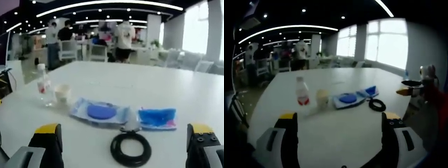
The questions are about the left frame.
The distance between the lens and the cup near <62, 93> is 375 mm.
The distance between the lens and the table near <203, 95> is 480 mm.
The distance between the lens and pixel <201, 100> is 438 mm.
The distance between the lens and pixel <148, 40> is 5039 mm.
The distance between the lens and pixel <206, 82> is 677 mm.
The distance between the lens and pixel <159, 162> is 199 mm.
